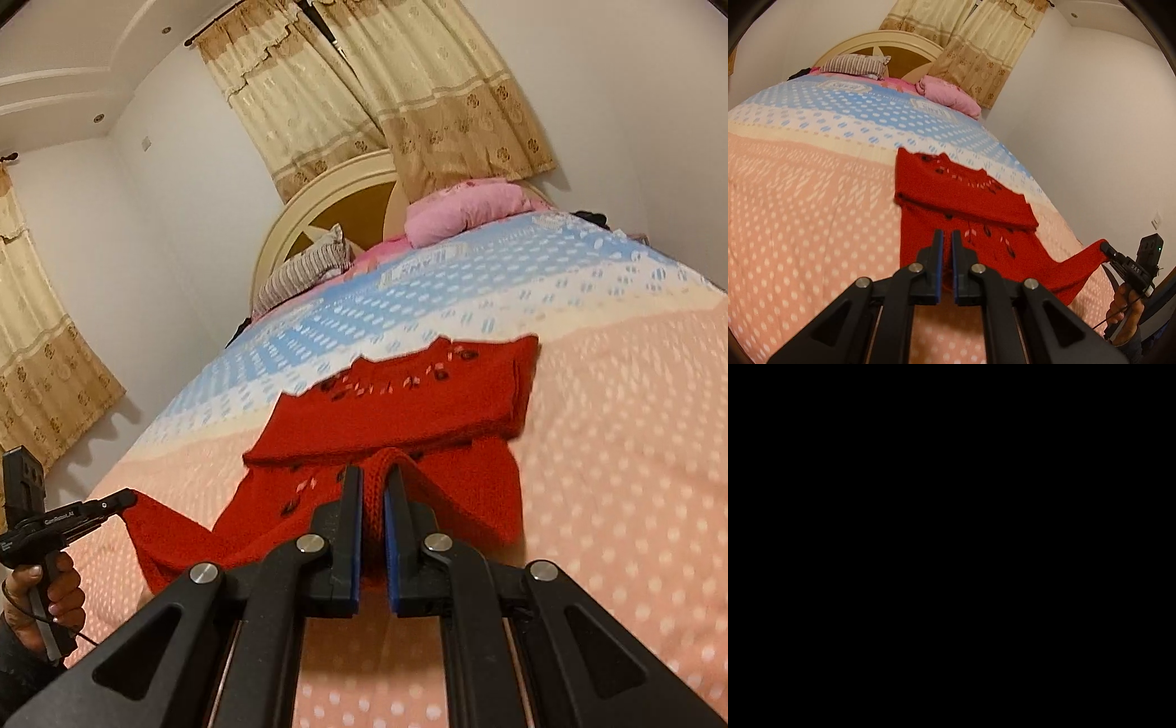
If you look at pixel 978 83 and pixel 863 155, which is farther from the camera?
pixel 978 83

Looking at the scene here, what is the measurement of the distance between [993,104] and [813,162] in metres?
1.998

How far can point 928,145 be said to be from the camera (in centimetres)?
53.5

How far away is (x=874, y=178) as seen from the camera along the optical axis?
0.322 metres

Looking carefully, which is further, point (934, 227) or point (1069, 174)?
point (1069, 174)

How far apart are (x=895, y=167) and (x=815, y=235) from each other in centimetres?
23.5

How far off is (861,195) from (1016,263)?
0.319 m

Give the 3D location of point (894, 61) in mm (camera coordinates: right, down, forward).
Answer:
(-523, -1284, 1278)

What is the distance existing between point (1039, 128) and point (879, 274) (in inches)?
81.22

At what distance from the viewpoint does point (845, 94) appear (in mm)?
627

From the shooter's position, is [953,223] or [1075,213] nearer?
[953,223]

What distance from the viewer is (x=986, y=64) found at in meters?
1.451

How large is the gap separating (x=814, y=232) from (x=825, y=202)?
62 mm

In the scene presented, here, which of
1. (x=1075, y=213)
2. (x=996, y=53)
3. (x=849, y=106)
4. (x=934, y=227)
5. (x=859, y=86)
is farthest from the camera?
(x=996, y=53)

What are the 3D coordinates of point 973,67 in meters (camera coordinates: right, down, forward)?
(0.277, -1.305, 1.457)

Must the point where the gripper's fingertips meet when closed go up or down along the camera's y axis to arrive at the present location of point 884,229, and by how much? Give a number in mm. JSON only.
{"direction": "down", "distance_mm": 23}

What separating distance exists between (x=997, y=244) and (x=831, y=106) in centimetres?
68.8

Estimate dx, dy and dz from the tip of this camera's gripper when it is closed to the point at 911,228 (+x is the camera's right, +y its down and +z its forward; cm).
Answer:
(-5.6, 2.4, 13.3)

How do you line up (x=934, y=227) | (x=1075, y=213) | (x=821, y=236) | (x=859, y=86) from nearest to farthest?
(x=821, y=236) → (x=934, y=227) → (x=859, y=86) → (x=1075, y=213)

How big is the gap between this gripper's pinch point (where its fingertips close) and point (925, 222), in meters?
0.159

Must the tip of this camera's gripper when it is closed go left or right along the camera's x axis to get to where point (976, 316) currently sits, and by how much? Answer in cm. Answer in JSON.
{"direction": "right", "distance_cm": 4.2}

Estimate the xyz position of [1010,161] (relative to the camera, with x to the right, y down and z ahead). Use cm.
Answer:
(34.7, -16.6, 88.6)

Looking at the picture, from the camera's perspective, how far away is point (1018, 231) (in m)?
0.397

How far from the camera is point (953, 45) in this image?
1.244m

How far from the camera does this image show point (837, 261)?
0.174 m

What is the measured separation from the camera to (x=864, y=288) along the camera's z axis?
6.0cm

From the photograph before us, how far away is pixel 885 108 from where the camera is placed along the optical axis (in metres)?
0.654
